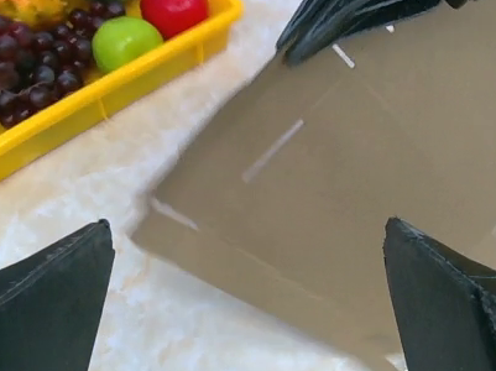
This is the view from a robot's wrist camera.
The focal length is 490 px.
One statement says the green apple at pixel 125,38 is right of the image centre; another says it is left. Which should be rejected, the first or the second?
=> The first.
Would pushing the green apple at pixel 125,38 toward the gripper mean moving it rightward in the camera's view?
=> Yes.
